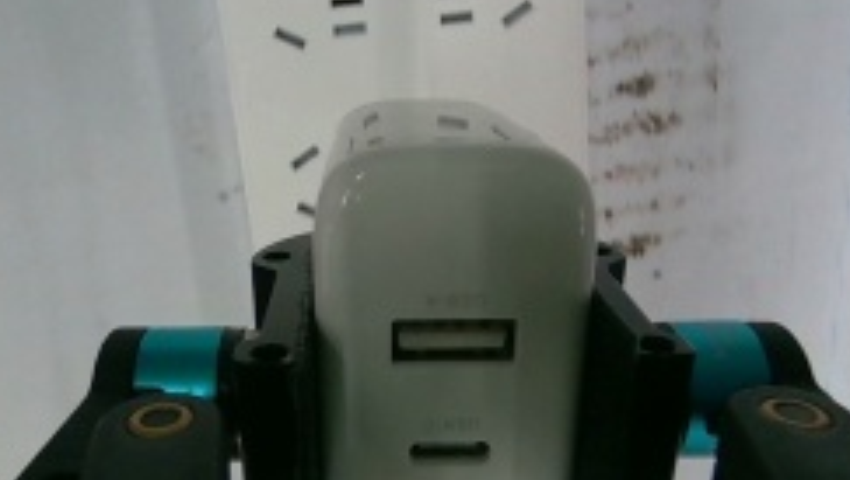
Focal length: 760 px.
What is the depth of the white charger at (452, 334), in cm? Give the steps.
True span ~ 3.1 cm
Opposite edges: (323, 334), (582, 334)
Span in pixels = 582 - 323 = 259 px
Distance = focal length * true span / span in pixels = 760 * 3.1 / 259 = 9.1 cm
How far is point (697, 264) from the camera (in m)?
0.225
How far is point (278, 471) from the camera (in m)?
0.085
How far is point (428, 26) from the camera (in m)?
0.178
